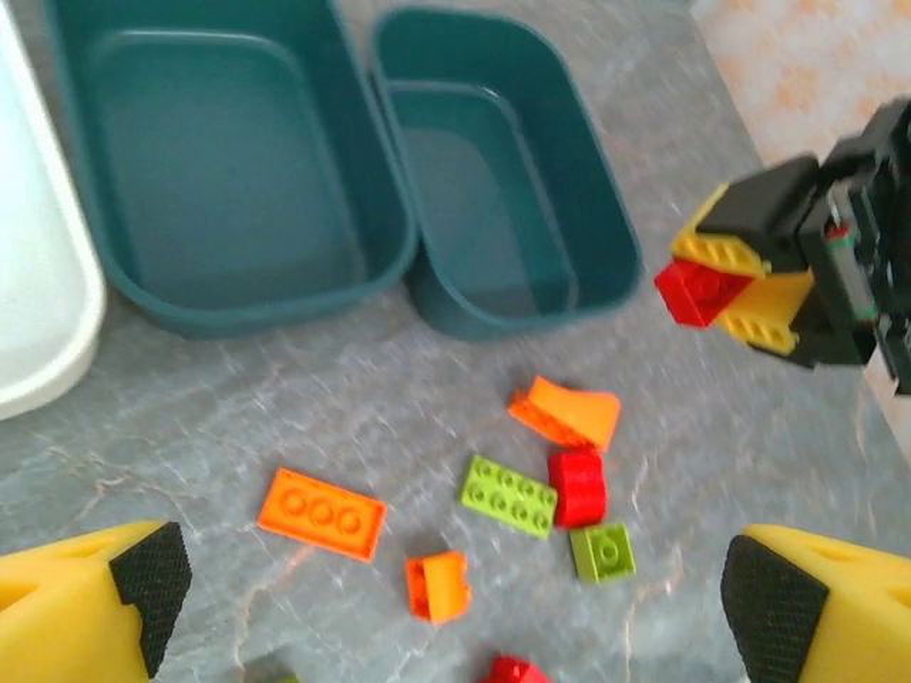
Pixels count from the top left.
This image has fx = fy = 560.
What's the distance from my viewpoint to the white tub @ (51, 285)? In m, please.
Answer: 0.297
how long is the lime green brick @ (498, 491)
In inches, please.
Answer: 2.5
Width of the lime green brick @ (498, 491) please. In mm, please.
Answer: 32
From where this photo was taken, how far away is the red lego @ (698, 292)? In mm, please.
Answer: 279
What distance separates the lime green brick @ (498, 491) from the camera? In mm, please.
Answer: 354
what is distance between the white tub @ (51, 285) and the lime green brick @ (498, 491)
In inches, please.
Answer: 11.0
